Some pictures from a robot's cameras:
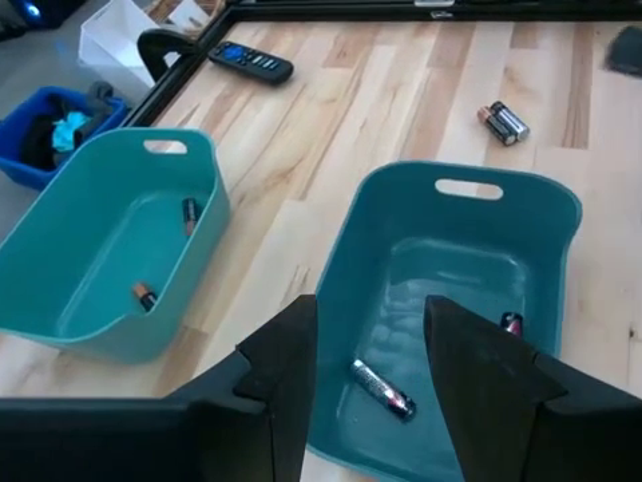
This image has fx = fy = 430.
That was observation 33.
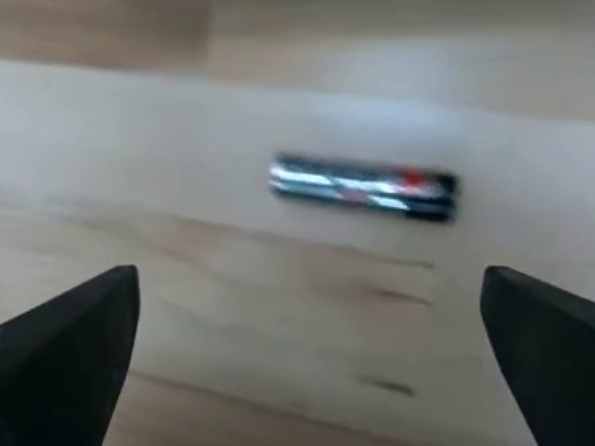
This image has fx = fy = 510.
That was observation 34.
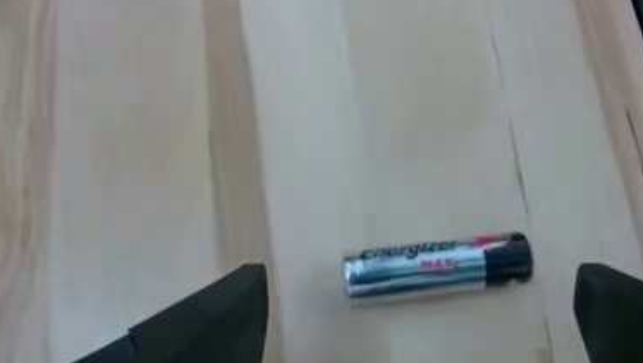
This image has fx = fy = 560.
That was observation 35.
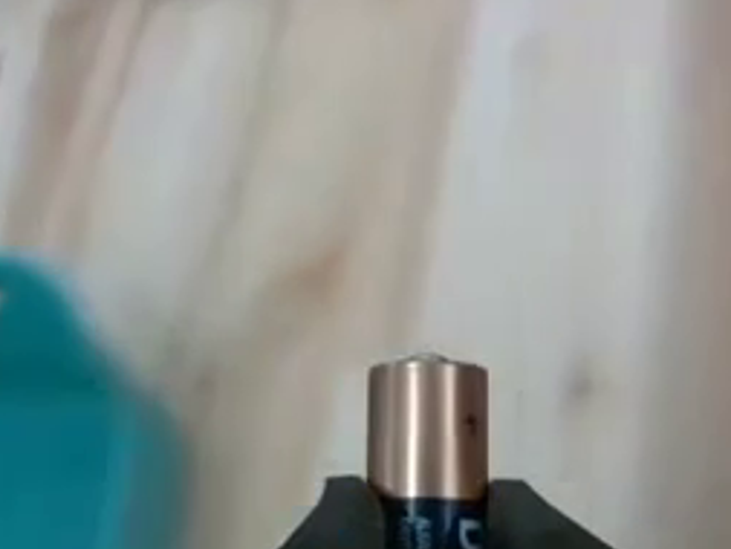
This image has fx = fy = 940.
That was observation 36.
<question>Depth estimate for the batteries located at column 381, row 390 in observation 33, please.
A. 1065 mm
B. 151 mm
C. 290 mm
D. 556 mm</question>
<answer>C</answer>
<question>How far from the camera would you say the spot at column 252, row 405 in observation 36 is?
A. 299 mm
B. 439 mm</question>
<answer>A</answer>
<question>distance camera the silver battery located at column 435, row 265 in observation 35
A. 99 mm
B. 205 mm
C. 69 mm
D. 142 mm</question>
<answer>D</answer>
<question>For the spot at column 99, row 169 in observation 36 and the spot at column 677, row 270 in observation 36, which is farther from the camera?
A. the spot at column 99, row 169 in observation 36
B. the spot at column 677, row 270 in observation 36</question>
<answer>A</answer>
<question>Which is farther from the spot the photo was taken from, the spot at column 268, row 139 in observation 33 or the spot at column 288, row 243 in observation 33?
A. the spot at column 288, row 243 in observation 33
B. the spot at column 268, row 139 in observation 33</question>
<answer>B</answer>
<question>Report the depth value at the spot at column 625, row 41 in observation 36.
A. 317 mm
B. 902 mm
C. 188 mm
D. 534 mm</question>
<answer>A</answer>
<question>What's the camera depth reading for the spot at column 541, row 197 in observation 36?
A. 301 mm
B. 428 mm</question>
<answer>A</answer>
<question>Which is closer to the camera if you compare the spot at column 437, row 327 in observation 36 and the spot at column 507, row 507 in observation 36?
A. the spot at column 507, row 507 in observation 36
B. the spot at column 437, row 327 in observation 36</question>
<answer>A</answer>
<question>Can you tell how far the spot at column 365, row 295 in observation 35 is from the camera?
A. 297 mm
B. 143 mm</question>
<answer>B</answer>
